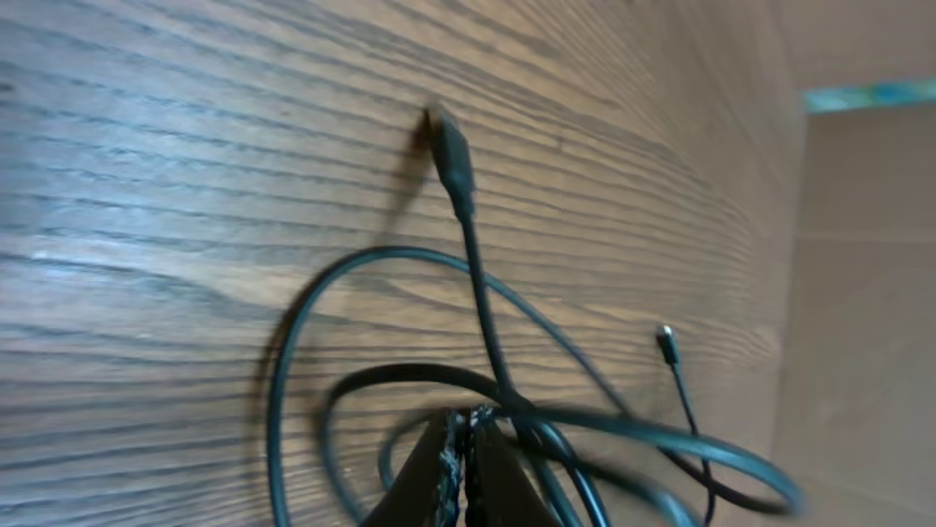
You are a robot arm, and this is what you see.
With a depth crop keeping only points closer than some threshold, which of the small plug at 664,331 or the black plug at 446,139 could be kept while the other is removed? -> The black plug
Suppose the wrist-camera picture is spun 180 degrees. Of the black plug at 446,139 or the small plug at 664,331, which ends up closer to the image's bottom? -> The black plug
To shift a digital zoom from framing the small plug at 664,331 to framing the black plug at 446,139, which horizontal direction must the view pan in the image, right or left? -> Left
Would a small pan to the left move the small plug at 664,331 closer to the edge of the picture? -> Yes
Towing the small plug at 664,331 and the black plug at 446,139 away from the lens together, is the small plug at 664,331 the trailing one? -> No
